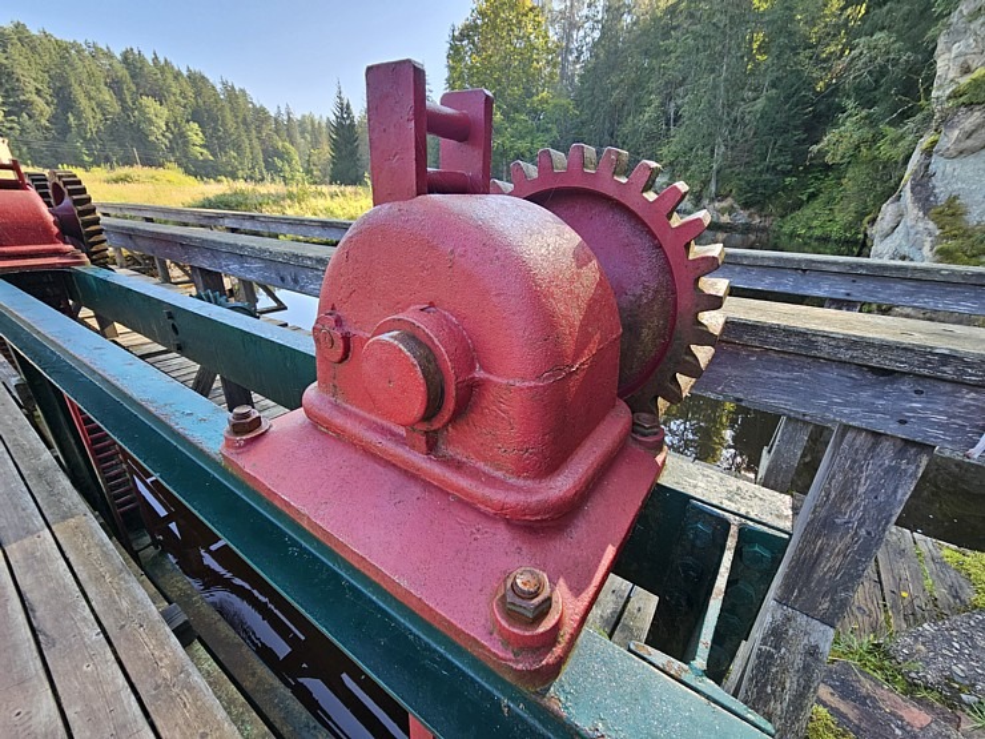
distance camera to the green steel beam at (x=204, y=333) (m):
1.09
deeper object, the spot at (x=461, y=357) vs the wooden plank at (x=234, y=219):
wooden plank at (x=234, y=219)
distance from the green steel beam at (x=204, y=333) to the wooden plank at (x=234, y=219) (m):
3.05
